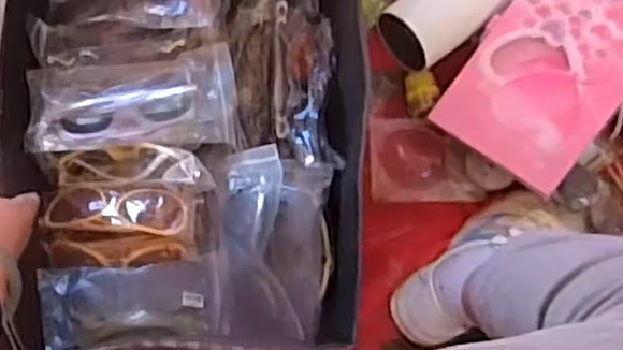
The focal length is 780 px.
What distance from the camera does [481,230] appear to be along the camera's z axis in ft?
2.734

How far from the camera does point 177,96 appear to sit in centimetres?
74.4

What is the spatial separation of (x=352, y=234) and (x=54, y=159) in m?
0.300

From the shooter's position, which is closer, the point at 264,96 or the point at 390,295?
the point at 264,96

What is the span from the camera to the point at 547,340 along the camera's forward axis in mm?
466

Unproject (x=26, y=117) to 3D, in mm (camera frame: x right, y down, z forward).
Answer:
(-270, -55, 713)

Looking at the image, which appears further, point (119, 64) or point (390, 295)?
point (390, 295)

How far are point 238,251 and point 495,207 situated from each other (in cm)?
31.0

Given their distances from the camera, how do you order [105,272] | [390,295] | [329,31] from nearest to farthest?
[105,272]
[329,31]
[390,295]

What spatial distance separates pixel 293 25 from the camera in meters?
0.784

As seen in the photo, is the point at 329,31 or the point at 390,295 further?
the point at 390,295

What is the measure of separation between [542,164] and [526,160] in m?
0.016

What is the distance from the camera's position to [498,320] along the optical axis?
2.166 feet

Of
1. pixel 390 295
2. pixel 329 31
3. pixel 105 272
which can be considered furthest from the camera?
pixel 390 295

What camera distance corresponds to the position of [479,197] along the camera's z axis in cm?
90.5

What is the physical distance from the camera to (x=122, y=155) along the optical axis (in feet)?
2.490

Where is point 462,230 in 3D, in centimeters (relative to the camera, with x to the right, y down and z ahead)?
(16.3, 6.1, 88.9)

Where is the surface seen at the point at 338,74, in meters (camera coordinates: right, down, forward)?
(0.025, -0.098, 0.778)

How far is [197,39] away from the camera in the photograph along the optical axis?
0.790 metres

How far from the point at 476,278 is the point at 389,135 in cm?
21.8

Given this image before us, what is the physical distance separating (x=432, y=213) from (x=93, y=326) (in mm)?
388

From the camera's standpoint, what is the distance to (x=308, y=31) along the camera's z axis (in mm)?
782

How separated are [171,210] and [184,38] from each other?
0.179 metres
